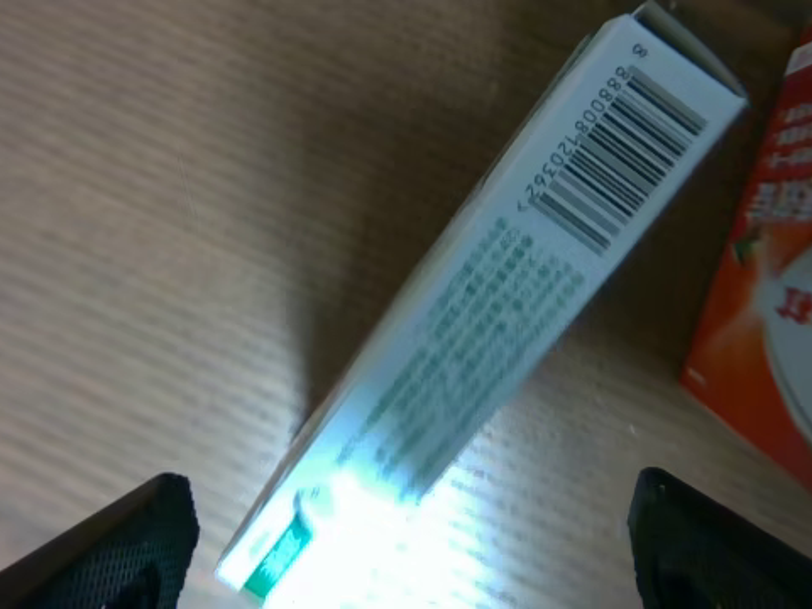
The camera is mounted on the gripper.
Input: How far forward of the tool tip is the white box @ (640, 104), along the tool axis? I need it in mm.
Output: Approx. 17 millimetres
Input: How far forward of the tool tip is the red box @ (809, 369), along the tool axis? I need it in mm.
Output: Approx. 7 millimetres
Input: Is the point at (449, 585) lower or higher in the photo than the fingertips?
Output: Lower
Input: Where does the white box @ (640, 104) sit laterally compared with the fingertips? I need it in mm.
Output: Right: 37 millimetres
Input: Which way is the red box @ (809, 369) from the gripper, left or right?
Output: Right
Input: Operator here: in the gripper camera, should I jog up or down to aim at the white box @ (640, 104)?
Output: Up
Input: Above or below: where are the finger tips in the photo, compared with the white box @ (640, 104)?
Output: Below
